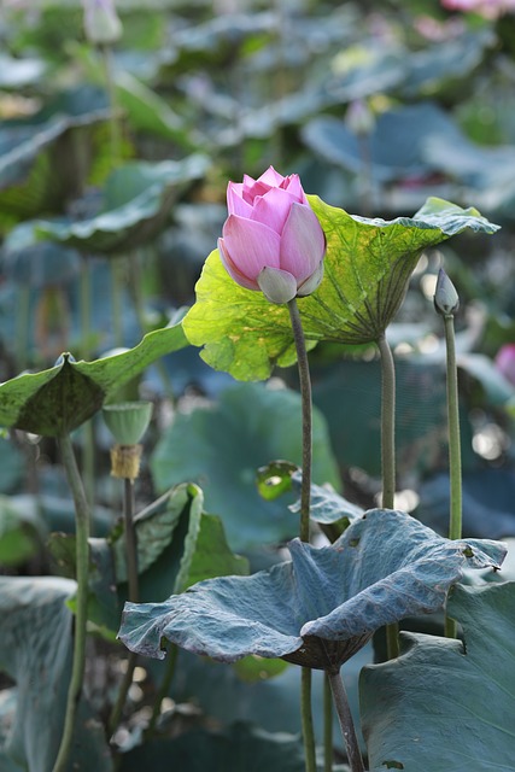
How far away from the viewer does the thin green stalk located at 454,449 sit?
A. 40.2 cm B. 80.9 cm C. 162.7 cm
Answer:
C. 162.7 cm
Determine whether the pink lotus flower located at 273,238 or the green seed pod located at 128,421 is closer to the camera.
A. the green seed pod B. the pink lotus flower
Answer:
B. the pink lotus flower
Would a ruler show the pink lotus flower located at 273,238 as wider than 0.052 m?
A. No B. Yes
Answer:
B. Yes
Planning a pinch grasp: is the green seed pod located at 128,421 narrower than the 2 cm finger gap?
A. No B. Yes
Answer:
A. No
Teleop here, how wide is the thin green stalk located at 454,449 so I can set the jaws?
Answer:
1.0 cm
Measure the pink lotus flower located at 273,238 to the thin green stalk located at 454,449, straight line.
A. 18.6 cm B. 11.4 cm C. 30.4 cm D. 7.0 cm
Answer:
C. 30.4 cm
